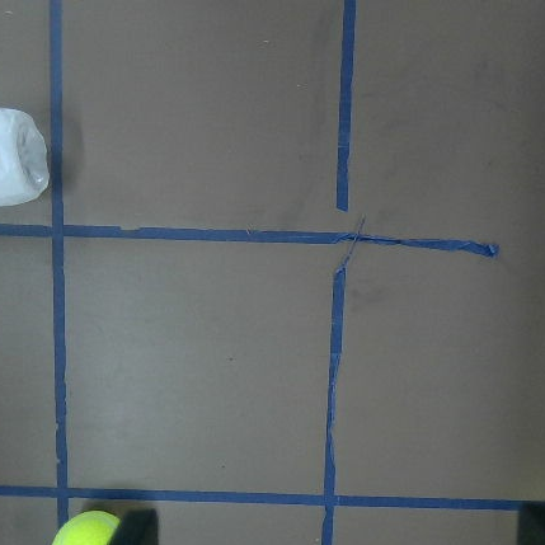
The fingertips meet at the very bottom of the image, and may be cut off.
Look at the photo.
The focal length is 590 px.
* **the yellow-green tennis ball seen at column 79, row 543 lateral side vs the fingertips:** left
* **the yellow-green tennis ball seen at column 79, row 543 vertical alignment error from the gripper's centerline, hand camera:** 6.9 inches down
